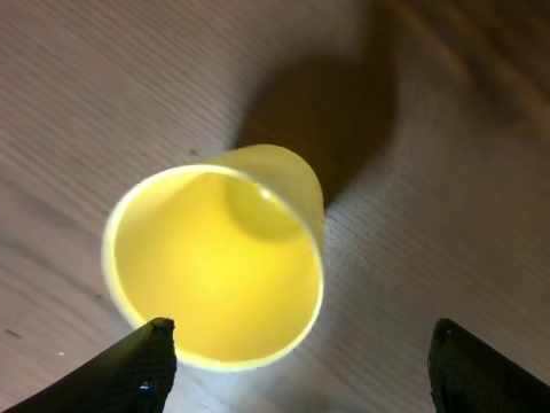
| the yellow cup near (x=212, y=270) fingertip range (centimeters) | 8.2 |
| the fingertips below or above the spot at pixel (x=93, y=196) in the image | below |
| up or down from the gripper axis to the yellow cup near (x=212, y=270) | down |
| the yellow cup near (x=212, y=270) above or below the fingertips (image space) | above |
